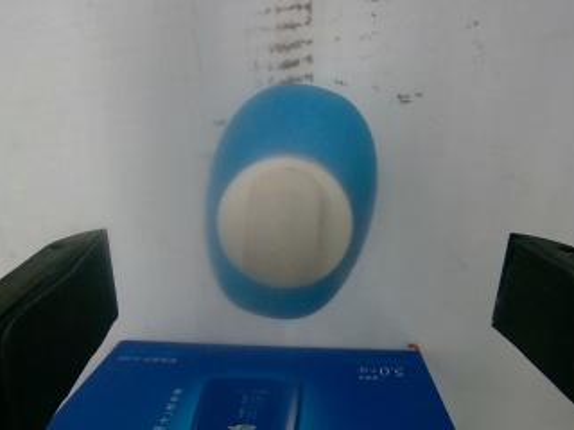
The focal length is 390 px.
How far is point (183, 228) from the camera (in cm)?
29.9
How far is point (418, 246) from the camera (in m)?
0.283
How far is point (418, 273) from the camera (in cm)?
28.8
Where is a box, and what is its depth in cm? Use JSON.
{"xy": [162, 386], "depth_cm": 26.9}
